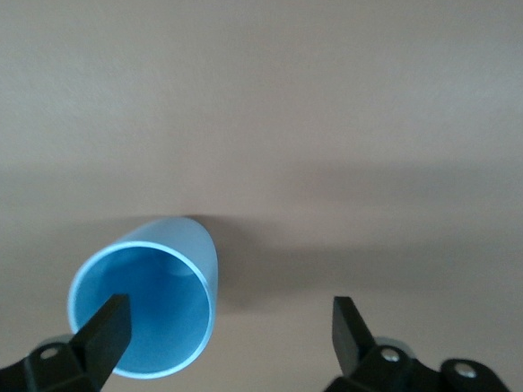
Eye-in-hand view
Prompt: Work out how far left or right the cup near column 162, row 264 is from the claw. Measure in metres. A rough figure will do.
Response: 0.07 metres left

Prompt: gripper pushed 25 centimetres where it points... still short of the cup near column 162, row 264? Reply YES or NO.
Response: NO

